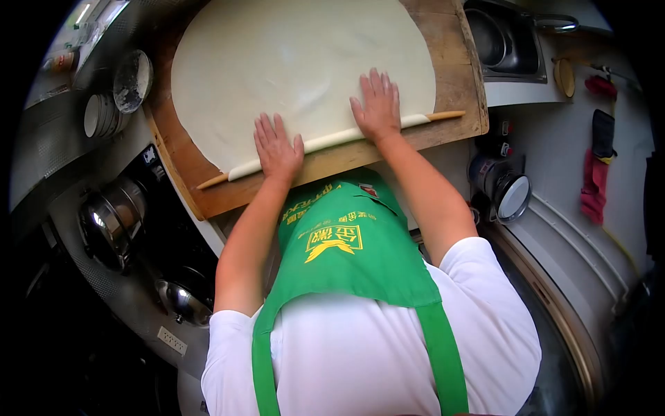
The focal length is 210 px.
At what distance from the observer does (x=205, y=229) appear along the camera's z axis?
2.252 ft

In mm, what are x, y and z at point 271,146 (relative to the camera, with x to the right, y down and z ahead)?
(-149, -138, 470)

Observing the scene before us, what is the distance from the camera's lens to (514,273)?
3.353ft

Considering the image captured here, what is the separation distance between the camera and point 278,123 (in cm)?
47.0

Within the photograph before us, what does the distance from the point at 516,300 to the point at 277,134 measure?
21.16 inches

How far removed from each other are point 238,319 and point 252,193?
1.247 ft

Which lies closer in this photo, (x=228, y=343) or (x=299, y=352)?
(x=299, y=352)

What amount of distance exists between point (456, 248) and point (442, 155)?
141.0 centimetres

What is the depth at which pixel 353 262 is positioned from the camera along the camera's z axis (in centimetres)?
25.4

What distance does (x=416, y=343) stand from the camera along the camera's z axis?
0.156m

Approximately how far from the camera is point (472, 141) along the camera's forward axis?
127.9cm

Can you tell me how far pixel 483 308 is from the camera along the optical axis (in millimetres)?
156

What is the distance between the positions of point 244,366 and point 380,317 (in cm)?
16.3

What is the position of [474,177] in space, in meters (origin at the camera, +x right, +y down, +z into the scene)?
(1.031, -0.210, 1.338)

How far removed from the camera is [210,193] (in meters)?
0.563

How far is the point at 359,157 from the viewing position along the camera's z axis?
545 millimetres

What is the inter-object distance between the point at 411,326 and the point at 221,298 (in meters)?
0.288

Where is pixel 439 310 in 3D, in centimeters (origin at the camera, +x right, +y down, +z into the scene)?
(10.5, 10.6, 18.0)

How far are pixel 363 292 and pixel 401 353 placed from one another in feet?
0.241
